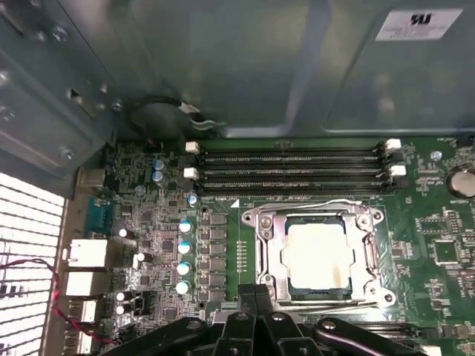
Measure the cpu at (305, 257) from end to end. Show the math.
Real size ≈ 4.9 cm
Endpoints: (281, 261), (351, 251)
Apparent size = √((351 - 281)² + (261 - 251)²) = 71 px
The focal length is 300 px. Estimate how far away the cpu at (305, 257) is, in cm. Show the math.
Depth = focal length × real size / apparent size = 300 × 4.9 / 71 = 20.7 cm
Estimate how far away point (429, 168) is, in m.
0.223
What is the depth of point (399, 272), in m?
0.202
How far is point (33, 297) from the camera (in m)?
0.156
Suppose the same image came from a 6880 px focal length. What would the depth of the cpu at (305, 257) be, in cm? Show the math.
Depth = focal length × real size / apparent size = 6880 × 4.9 / 71 = 474.8 cm
